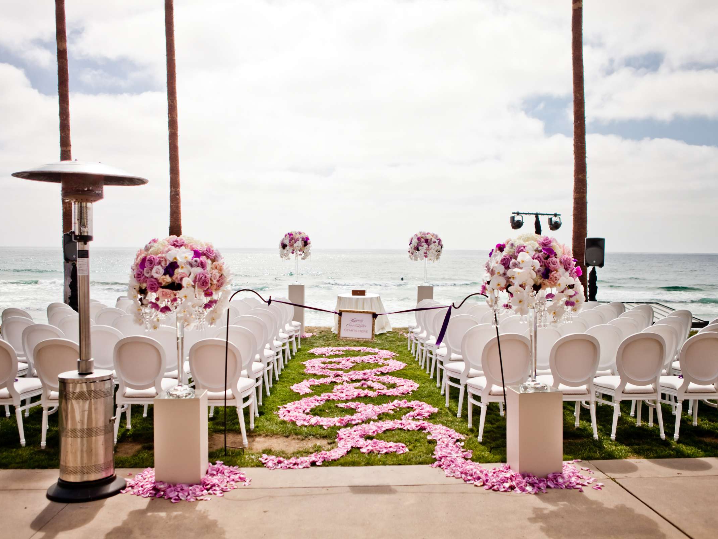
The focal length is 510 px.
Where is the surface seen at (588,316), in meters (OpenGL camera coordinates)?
(2.94, -0.60, -6.47)

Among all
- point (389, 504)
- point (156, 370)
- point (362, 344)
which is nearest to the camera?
point (389, 504)

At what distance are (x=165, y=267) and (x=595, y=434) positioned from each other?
3.77m

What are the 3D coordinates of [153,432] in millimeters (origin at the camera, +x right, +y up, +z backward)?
(-1772, -1404, -4397)

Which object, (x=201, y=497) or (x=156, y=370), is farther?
(x=156, y=370)

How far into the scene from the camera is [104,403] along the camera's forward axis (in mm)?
3304

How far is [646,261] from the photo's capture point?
191 ft

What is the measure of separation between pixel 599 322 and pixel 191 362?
498cm

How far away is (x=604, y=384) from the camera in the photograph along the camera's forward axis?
4477mm

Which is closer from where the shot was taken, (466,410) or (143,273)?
(143,273)

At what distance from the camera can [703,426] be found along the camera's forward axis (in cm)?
474

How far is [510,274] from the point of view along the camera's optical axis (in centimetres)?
339

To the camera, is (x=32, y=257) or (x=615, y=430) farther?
(x=32, y=257)

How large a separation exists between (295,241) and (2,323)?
7030mm

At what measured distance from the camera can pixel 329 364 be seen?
787cm

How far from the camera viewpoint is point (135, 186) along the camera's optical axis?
139 inches

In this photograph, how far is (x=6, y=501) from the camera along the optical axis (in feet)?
10.5

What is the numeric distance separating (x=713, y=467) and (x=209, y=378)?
3.97m

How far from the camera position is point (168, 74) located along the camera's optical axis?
10.4 meters

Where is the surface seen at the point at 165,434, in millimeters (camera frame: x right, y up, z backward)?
(-1288, -1094, -3383)

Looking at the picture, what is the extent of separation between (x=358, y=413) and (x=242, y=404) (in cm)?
135

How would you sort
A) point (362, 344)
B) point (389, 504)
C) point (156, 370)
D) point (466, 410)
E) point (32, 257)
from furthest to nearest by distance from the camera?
point (32, 257), point (362, 344), point (466, 410), point (156, 370), point (389, 504)

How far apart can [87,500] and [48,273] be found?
1668 inches
